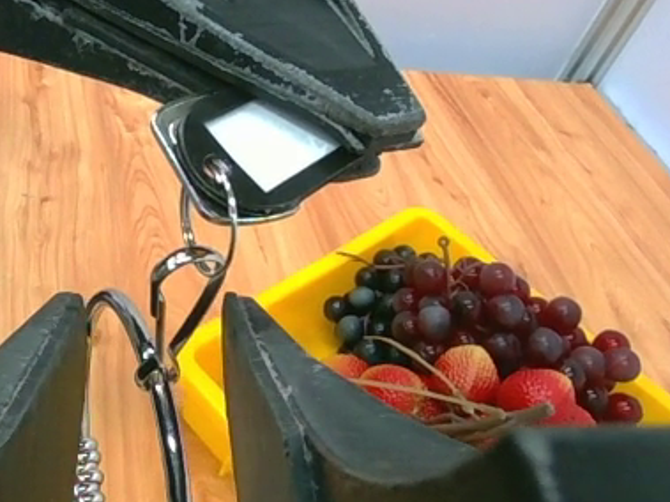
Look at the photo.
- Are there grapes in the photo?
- Yes, there are dark grapes in view.
- Which is nearest the camera out of the spot at <131, 363> and the spot at <193, 18>?
- The spot at <193, 18>.
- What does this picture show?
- Black gripper jaws and a tag on a metal ring and hook are seen above a wooden surface, with a container of fruit behind them.
- Seen from the camera, which is farther off, the spot at <605, 262> or the thin black tag at <266, 144>?
- The spot at <605, 262>.
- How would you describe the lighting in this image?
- Bright and fairly even
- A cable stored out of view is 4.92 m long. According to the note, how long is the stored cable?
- The stored cable is 4.92 m long.
- distance from camera to the spot at <373, 163>? Report lengths in mm.
- 132 millimeters.
